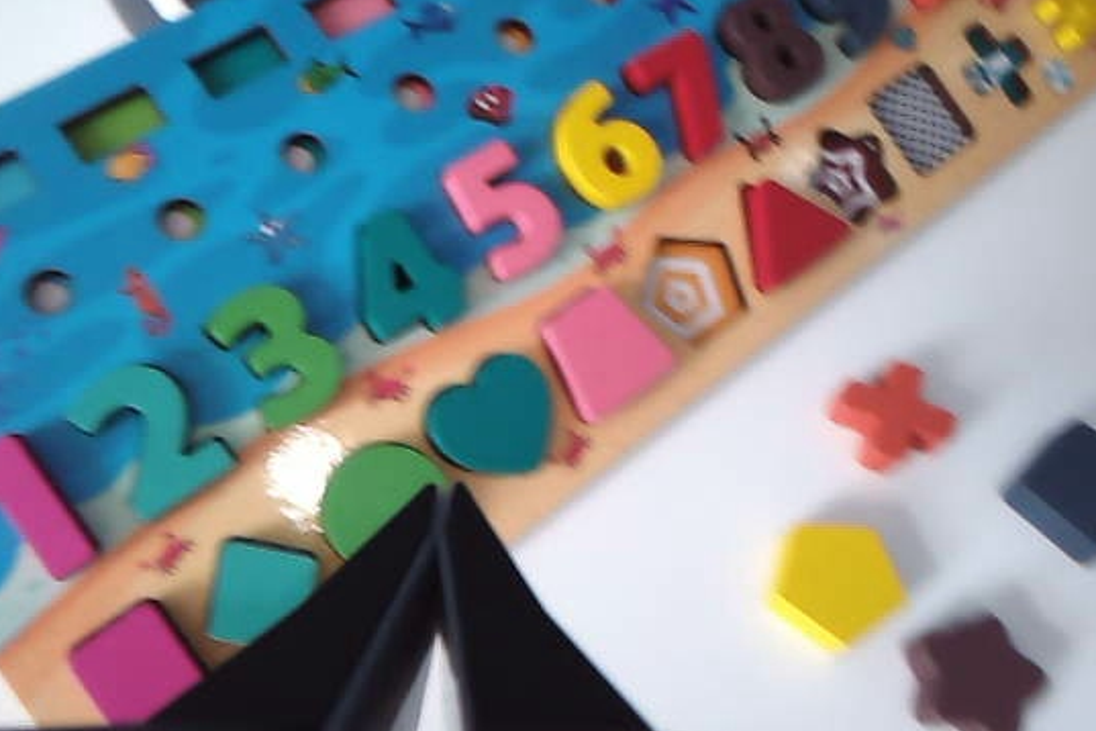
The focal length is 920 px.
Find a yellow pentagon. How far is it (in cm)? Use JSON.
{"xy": [835, 587], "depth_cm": 23.9}
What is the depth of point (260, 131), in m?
0.252
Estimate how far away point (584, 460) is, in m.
0.251
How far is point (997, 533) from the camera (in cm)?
25.7
